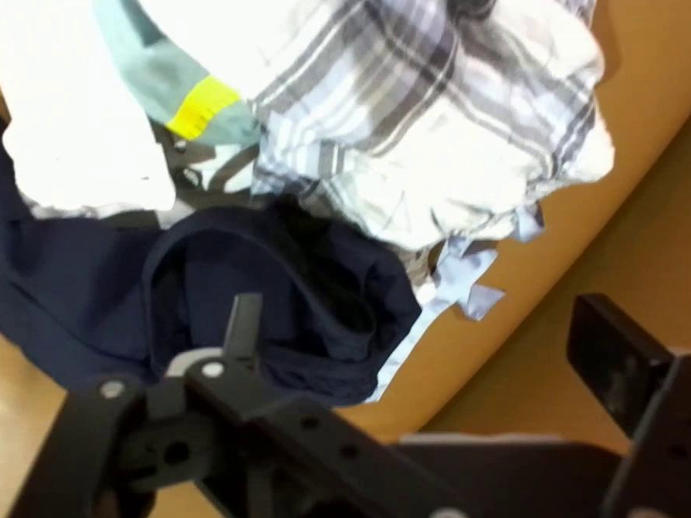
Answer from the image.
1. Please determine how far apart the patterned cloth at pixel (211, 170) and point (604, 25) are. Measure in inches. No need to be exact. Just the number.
13
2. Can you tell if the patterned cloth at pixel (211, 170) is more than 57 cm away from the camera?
No.
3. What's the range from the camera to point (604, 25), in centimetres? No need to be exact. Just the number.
43
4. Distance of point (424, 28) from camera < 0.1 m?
No.
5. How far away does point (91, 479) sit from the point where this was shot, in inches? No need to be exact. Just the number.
3
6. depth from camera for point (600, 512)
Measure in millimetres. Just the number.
81
